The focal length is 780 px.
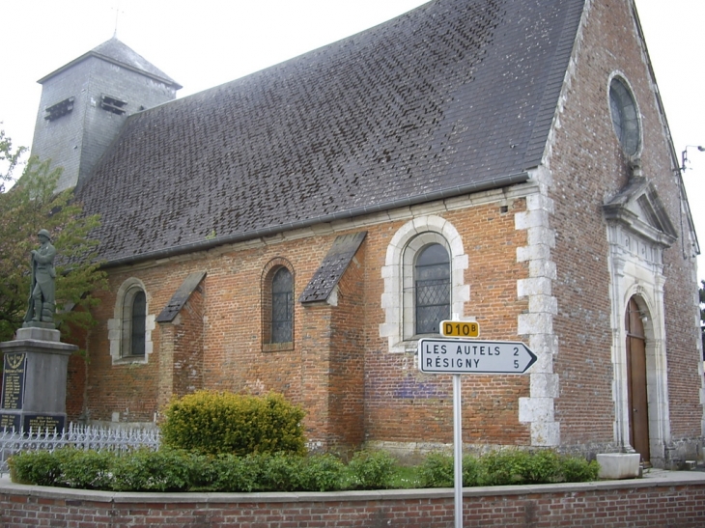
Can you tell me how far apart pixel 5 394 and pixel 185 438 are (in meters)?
5.39

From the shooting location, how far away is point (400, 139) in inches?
635

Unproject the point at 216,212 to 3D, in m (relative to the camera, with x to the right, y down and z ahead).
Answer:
(-3.20, -1.21, 18.48)

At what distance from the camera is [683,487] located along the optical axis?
10461 mm

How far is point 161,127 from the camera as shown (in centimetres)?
2469

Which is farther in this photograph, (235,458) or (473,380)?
(473,380)

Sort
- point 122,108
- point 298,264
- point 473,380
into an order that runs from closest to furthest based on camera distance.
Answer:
1. point 473,380
2. point 298,264
3. point 122,108

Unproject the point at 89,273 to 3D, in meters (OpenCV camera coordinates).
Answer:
(-6.40, 0.23, 19.06)

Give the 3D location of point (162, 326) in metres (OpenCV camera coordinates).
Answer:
(-4.25, 1.40, 17.53)

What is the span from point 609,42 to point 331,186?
651cm

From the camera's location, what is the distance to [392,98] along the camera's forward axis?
1742 cm

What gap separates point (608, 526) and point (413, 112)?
9565mm

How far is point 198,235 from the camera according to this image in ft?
59.7

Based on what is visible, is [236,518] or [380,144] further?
[380,144]

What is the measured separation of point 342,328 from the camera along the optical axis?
14.6 m

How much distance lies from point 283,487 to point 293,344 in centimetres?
729

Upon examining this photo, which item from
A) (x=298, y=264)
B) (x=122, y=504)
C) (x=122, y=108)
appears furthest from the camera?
(x=122, y=108)

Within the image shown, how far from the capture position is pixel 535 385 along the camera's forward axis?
12.6 metres

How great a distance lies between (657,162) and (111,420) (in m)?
14.6

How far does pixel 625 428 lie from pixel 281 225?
25.4ft

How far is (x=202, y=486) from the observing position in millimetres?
8711

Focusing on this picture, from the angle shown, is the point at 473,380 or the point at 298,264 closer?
the point at 473,380

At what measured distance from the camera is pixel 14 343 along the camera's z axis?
14289 mm
